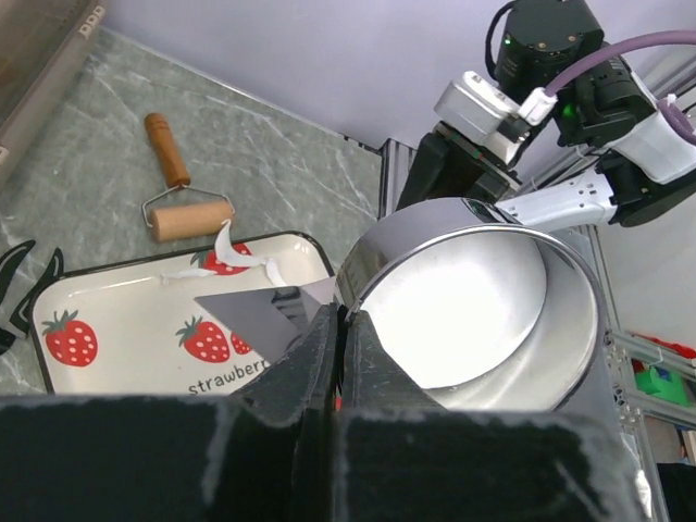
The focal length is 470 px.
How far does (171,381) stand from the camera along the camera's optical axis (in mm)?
516

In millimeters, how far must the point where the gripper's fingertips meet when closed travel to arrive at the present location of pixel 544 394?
71

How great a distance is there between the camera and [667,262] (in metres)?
1.590

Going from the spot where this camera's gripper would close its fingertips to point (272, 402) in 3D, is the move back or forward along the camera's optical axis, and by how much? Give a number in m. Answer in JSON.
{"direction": "back", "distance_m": 0.073}

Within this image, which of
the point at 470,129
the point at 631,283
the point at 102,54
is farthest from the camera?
the point at 631,283

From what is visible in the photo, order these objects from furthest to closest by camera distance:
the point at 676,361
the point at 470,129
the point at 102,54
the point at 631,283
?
1. the point at 631,283
2. the point at 676,361
3. the point at 102,54
4. the point at 470,129

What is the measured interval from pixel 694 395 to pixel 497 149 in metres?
0.948

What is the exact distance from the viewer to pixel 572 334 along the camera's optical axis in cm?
15.2

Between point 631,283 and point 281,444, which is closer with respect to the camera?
point 281,444

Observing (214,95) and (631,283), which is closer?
(214,95)

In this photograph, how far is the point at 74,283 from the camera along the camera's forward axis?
1.683 feet

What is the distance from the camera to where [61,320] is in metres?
0.494

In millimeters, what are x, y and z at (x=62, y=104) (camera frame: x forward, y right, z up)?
(616, -368, 201)

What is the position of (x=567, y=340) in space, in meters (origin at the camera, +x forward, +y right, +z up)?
(0.153, 0.073, -0.027)

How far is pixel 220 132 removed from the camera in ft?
2.341

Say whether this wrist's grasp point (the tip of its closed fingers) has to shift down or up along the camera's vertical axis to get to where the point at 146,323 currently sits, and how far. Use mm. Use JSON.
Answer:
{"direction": "down", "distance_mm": 52}

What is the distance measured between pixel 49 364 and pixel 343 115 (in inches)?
23.58

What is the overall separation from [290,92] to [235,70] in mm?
97

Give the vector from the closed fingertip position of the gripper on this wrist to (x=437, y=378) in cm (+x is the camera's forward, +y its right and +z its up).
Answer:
(1.5, 3.2, -2.3)

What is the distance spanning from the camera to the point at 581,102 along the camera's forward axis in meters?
0.375

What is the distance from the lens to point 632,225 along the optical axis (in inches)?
23.58

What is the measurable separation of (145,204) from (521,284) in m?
0.543

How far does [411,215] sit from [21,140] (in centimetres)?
50.5

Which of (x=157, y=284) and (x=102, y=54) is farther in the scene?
(x=102, y=54)

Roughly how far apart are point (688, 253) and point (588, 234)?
28.69 inches

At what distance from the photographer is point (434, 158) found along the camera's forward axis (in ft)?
1.162

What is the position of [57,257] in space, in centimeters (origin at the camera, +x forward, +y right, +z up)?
(52.1, -31.7, 0.4)
